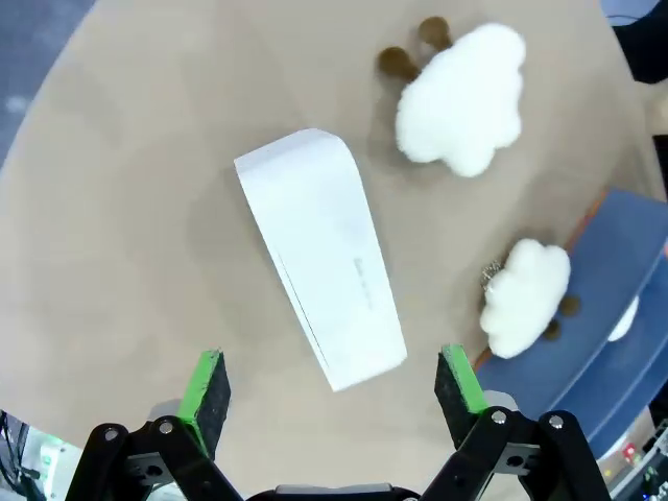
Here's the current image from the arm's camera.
Q1. how far apart the spot at (x=294, y=251) and the spot at (x=152, y=471)
I need it in m.
A1. 0.101

Q2. how far apart the spot at (x=133, y=45) and the spot at (x=435, y=162)
I need it in m.
A2. 0.199

Q3. how far apart the spot at (x=185, y=245) and the spot at (x=255, y=408)
I need it in m.
A3. 0.149

Q4. Is the spot at (x=255, y=408) further back in the scene than the spot at (x=152, y=471)?
A4. Yep.

Q5. Who's closer to the camera, the spot at (x=133, y=45) or the spot at (x=185, y=245)?
A5. spot at (x=133, y=45)

Q6. Estimate the distance from the camera to the spot at (x=91, y=419). I need it in m.
A6. 0.243

